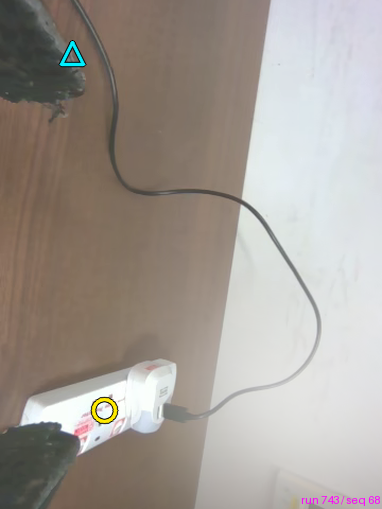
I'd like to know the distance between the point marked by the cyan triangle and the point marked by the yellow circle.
32.0 cm.
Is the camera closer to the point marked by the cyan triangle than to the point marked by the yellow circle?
Yes.
